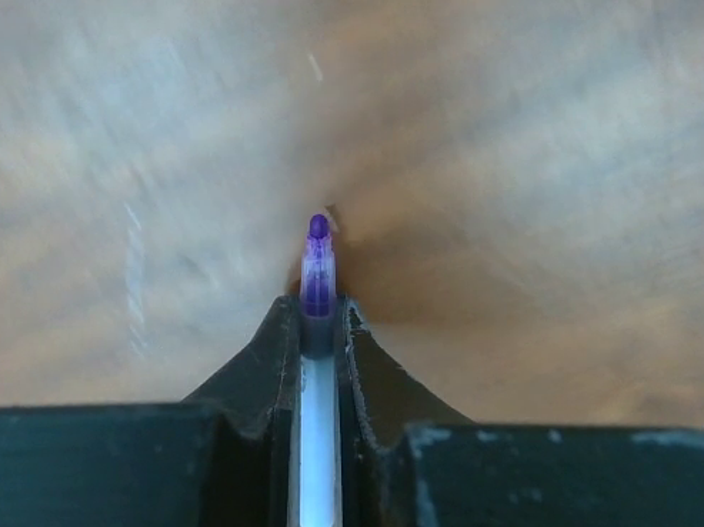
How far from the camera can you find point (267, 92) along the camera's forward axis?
130 mm

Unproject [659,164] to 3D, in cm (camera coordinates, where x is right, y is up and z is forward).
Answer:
(7.1, 2.3, 13.3)

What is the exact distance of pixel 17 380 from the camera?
171 mm

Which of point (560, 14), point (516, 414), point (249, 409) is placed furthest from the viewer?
point (516, 414)

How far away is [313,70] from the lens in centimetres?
12.8

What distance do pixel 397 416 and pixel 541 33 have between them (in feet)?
0.300

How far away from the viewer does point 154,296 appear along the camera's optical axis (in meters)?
0.156

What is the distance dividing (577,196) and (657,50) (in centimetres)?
3.5

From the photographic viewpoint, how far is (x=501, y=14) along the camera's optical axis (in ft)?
0.396

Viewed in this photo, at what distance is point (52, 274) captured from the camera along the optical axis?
0.507ft

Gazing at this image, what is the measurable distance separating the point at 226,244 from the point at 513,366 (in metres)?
0.085

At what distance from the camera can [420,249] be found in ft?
0.476

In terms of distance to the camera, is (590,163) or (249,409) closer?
(249,409)

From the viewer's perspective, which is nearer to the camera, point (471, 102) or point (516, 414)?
point (471, 102)

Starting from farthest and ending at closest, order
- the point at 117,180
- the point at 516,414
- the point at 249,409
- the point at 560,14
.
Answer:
1. the point at 516,414
2. the point at 117,180
3. the point at 560,14
4. the point at 249,409

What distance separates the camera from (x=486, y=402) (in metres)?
0.164

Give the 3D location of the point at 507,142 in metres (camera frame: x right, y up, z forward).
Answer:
(0.036, 0.028, 0.132)

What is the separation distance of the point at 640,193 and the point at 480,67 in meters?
0.049

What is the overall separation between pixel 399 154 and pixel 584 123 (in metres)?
0.043

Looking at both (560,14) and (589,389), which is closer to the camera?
(560,14)

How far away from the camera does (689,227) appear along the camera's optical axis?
0.455 ft

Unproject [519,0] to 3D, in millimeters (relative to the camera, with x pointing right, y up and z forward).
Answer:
(36, 56, 119)

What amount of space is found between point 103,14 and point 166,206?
0.157ft
